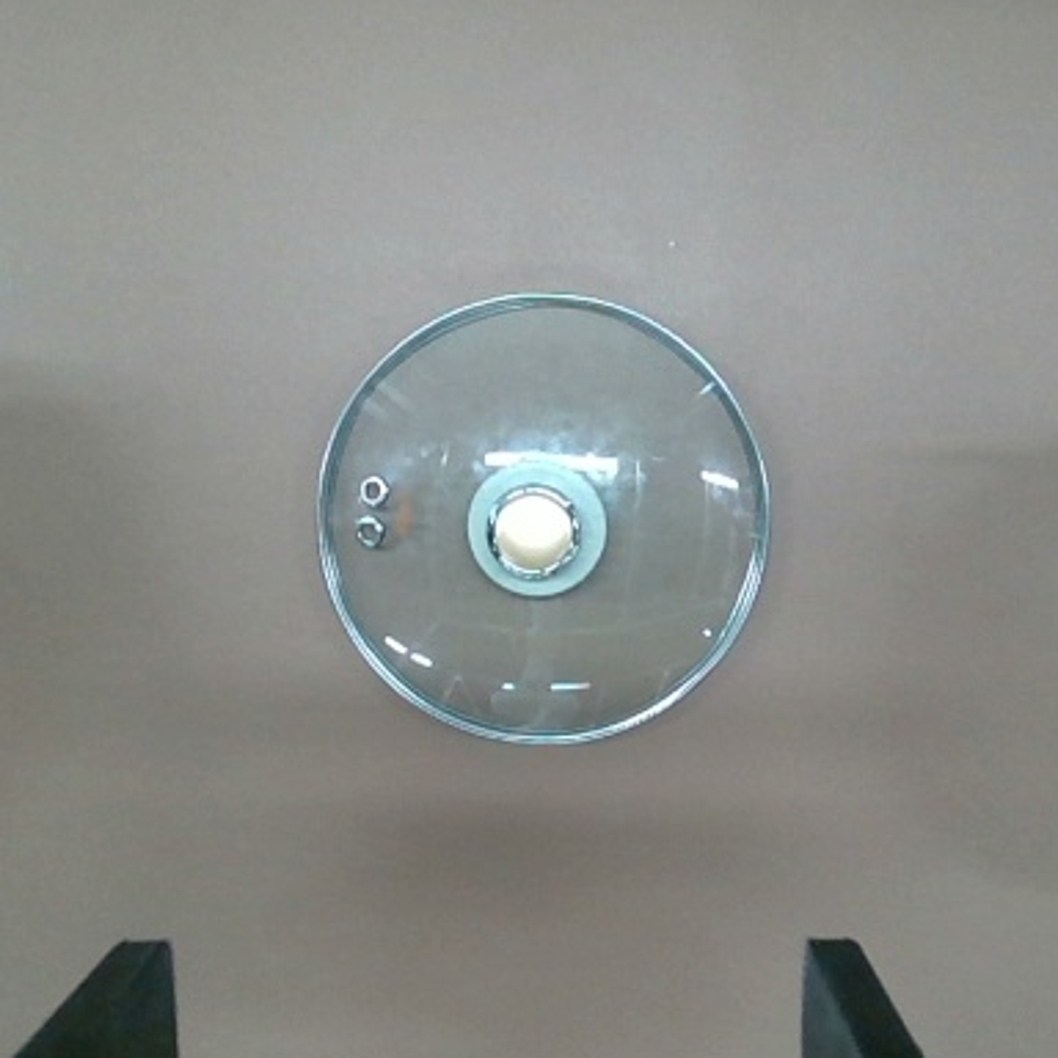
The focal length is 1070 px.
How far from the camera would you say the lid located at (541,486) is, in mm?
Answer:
Roughly 543mm.
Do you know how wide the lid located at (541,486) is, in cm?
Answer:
Roughly 24cm.
